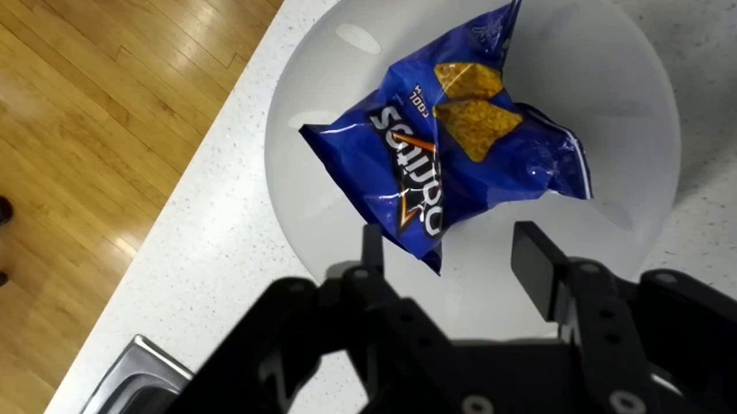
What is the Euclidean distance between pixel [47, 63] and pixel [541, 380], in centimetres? 176.2 cm
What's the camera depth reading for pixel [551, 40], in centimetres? 23.8 cm
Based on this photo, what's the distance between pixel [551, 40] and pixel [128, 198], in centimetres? 160.4 cm
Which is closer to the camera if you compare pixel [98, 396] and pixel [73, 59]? pixel [98, 396]
